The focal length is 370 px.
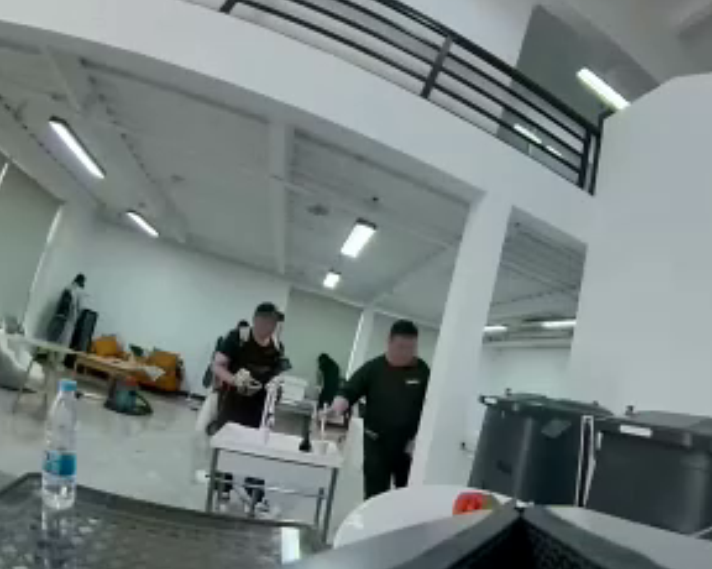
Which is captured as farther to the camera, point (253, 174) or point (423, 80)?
point (253, 174)

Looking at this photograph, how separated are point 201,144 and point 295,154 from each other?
0.919m

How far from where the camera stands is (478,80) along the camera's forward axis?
266.2cm

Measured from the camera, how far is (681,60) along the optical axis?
115.17 inches

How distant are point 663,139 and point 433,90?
66.02 inches

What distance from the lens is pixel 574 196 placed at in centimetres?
239.3

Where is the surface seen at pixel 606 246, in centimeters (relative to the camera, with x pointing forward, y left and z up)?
(217.2, -168.2, 31.4)

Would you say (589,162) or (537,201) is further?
(589,162)

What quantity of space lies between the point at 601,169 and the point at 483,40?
57.40 inches

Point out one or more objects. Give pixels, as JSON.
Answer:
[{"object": "plate", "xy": [391, 510]}]

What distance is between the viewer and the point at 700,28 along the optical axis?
2.512 m

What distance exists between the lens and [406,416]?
2323 mm

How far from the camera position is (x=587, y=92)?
3.638 metres

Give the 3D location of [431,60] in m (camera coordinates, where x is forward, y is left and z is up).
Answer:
(2.548, -0.434, 1.635)

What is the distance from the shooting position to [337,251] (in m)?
5.061

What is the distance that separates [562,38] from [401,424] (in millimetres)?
3975

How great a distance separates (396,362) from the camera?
237.7 centimetres

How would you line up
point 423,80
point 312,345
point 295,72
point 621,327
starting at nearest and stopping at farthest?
point 621,327
point 295,72
point 423,80
point 312,345
